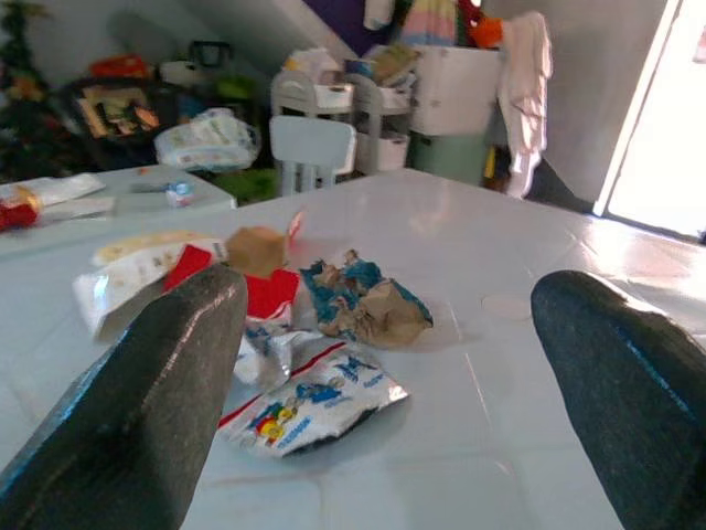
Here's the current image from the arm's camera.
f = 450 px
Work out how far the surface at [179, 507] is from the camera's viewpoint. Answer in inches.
2.8 in
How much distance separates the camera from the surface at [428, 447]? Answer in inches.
11.1 in
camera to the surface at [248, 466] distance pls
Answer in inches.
10.2 in
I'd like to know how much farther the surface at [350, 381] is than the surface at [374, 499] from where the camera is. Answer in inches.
3.3 in
